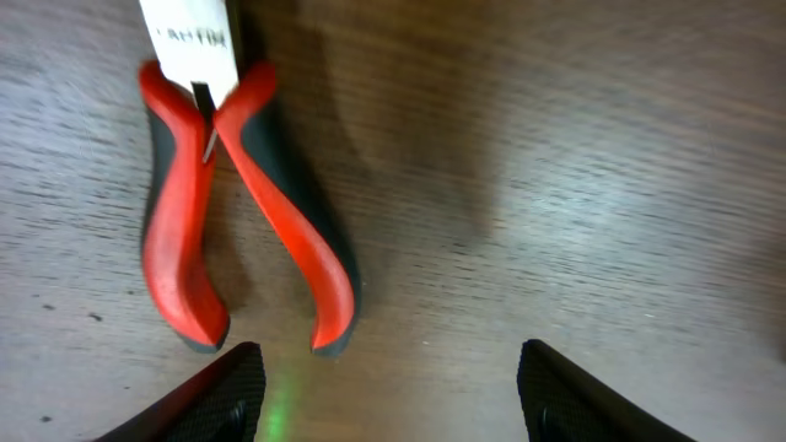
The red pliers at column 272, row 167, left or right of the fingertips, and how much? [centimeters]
left by 2.1
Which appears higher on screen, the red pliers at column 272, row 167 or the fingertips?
the red pliers at column 272, row 167
